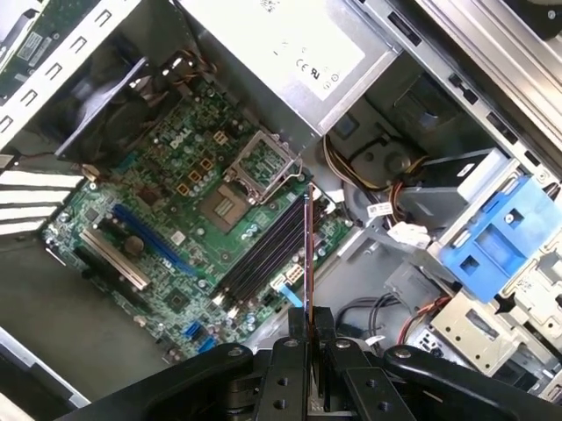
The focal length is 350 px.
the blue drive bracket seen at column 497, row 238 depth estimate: 0.24m
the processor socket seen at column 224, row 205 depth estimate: 0.38m
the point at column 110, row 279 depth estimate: 0.37m
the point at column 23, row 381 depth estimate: 0.22m
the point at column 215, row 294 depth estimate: 0.36m
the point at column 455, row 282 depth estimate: 0.25m
